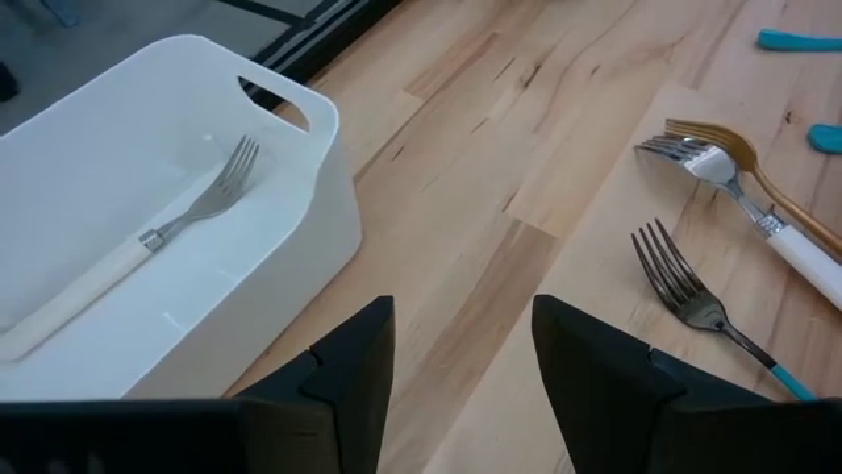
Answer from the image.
Query: Panning which way, right or left, would carry the white-handled fork at pixel (157,237) out of view before it ever reaches the centre?
Result: right
Query: Swiping the white-handled fork at pixel (157,237) toward the gripper: right or left, from the camera's view?
Result: right
